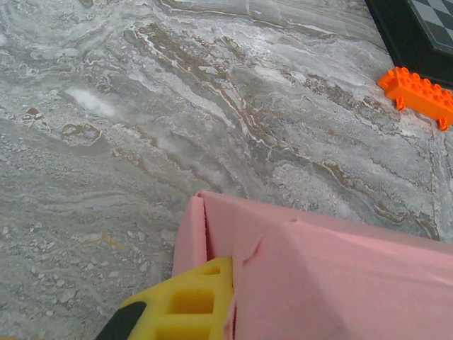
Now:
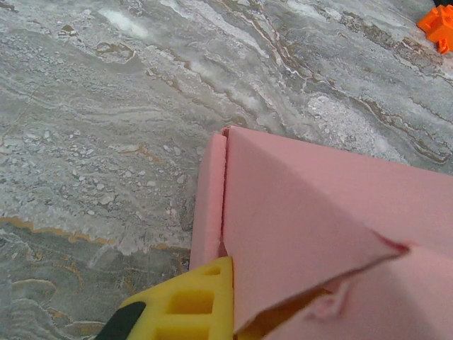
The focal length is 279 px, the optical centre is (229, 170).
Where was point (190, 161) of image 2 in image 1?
[154, 246]
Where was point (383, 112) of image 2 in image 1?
[345, 175]
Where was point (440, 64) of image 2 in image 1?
[398, 121]
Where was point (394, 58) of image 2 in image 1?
[356, 118]
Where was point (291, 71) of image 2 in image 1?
[257, 140]
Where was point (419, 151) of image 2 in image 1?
[378, 213]
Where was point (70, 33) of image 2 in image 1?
[35, 117]
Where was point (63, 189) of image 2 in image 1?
[20, 290]
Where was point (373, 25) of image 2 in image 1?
[336, 86]
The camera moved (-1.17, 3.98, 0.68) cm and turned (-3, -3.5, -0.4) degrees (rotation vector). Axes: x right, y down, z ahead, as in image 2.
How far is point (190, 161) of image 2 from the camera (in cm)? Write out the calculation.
In image 1: (154, 246)
Lens distortion: small
With the camera's turn undone = (154, 246) rotated by (3, 3.5, 0.4) degrees = (172, 229)
Parallax in y = 229 - 161 = 68 px
Pixels from centre = 229 - 170 = 59 px
Depth = (focal length * move down - pixels from centre * move ahead) / parallax = (279 * 3.98 - 59 * 0.68) / 68 = (1110.42 - 40.12) / 68 = 1070.3 / 68 = 15.7 cm
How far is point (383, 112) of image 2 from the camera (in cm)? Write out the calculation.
In image 1: (345, 175)
Lens distortion: small
With the camera's turn undone = (345, 175) rotated by (3, 3.5, 0.4) degrees = (366, 161)
Parallax in y = 161 - 112 = 49 px
Pixels from centre = 161 - 170 = -9 px
Depth = (focal length * move down - pixels from centre * move ahead) / parallax = (279 * 3.98 - (-9) * 0.68) / 49 = (1110.42 - (-6.12)) / 49 = 1116.54 / 49 = 22.8 cm
